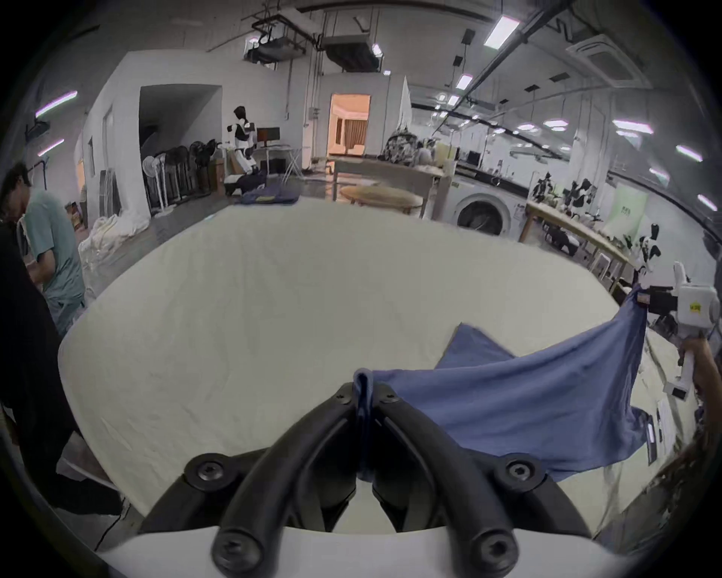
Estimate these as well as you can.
How far away does the spot at (217, 393) sit from the point where this was shot (centimetres)?
=> 23.9
Guess how far the spot at (546, 307) is from the lens. Report lengths in centimetres.
=> 48.6
At what distance from the camera does the spot at (287, 139) appear (centimetres)?
=> 470.1
